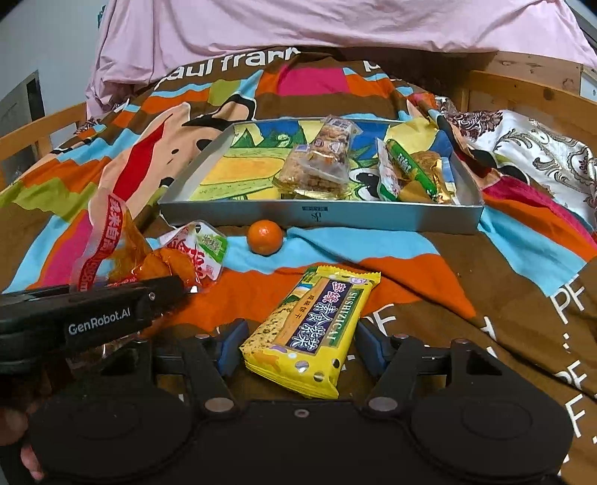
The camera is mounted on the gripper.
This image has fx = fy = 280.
> Is it the case that the surface at [361, 372] lies farther from the camera than the surface at [240, 46]?
no
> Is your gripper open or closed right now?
Open, with its jaws apart
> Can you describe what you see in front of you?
I see a colourful patterned blanket with a grey-rimmed tray on it, holding several packaged items. In front of the tray are a small round orange fruit, some plastic packaging and a bright yellow packet near my gripper. A pink cloth and wooden rails are in the background.
> Depth of the tray at [388, 221] from the viewer?
It's 9.8 in away.
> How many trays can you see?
I can see one tray.
> Answer this for the image: the mandarin at [265, 237] closer to the camera than the surface at [438, 158]?
yes
> Say which is more distant from the camera: the surface at [278, 19] or the surface at [269, 430].
The surface at [278, 19] is further away.
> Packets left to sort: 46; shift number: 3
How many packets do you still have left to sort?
46 packets
